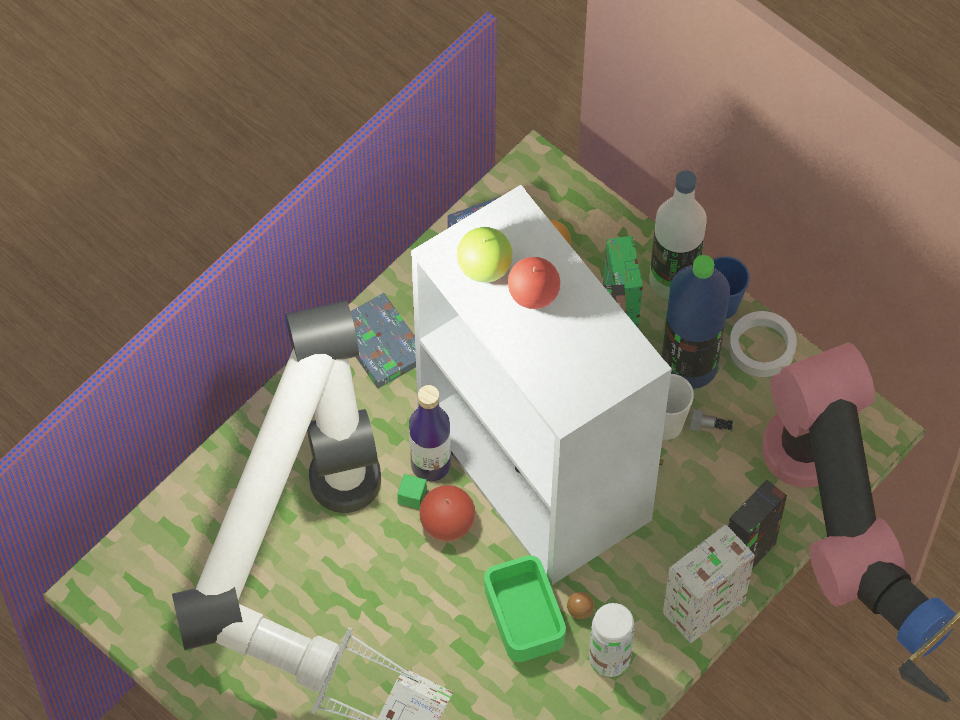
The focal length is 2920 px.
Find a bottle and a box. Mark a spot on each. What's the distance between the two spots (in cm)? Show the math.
Bottle: pixel (429, 437), depth ≈ 424.9 cm
Box: pixel (383, 341), depth ≈ 446.1 cm
Difference across the image ≈ 15.9 cm
Depth difference = 446.1 - 424.9 = 21.2 cm
Straight-line distance = √(difference across the image² + depth difference²) = √(15.9² + 21.2²) = 26.5 cm
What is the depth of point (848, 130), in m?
4.239
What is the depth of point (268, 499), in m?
4.112
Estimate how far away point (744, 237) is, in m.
4.712
